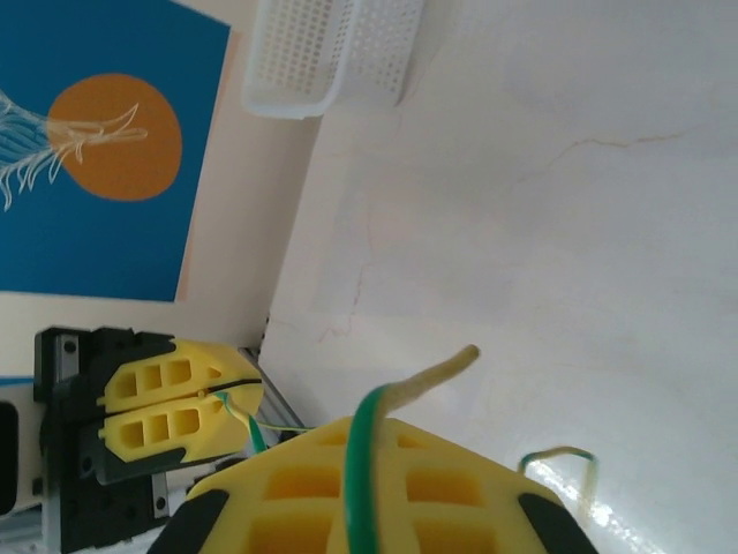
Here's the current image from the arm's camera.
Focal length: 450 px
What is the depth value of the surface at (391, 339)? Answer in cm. 48.4 cm
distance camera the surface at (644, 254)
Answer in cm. 29.5 cm
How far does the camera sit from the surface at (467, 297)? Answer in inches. 16.1 in
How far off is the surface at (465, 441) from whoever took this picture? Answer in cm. 39.5 cm
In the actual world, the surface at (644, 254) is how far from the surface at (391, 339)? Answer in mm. 258 mm
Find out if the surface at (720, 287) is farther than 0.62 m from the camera no
